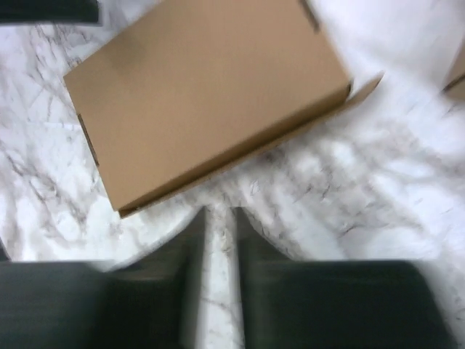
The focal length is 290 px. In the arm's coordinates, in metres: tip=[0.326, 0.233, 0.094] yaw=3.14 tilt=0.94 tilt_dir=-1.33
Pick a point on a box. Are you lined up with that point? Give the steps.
Box: pixel (207, 83)
Where the gripper would land, going straight down: (257, 200)
Error right in the picture ≈ -0.027 m
Error up in the picture ≈ 0.086 m
Picture right, in the arm's axes = (cos(yaw), sin(yaw)) = (cos(3.14), sin(3.14)) = (-1.000, 0.002)
Picture up, in the arm's axes = (-sin(yaw), cos(yaw)) = (-0.002, -1.000)
Move = error right * picture right + error up * picture up = -0.027 * (-1.000, 0.002) + 0.086 * (-0.002, -1.000) = (0.027, -0.086) m
Goal = tip + move = (0.326, 0.233) + (0.027, -0.086) = (0.353, 0.147) m
Length of the move = sqrt(0.027^2 + (-0.086)^2) = 0.090 m
Lined up (within 0.02 m)? 0.090 >= 0.02, so no
